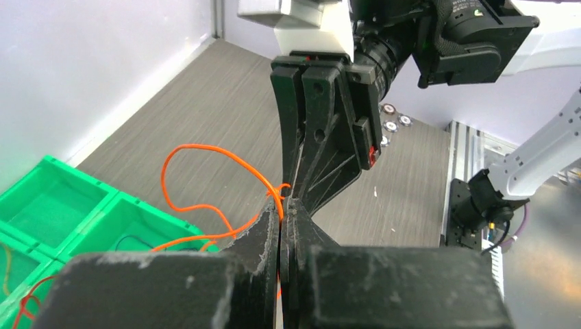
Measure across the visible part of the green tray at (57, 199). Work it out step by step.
Physical size ~ 12.6 cm
Edge pixels: (31, 245), (71, 168)
Size in pixels = sqrt((71 - 31)**2 + (245 - 168)**2) = 87 px
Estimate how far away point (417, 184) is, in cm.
67.4
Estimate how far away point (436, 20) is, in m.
0.229
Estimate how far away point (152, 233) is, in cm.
51.2
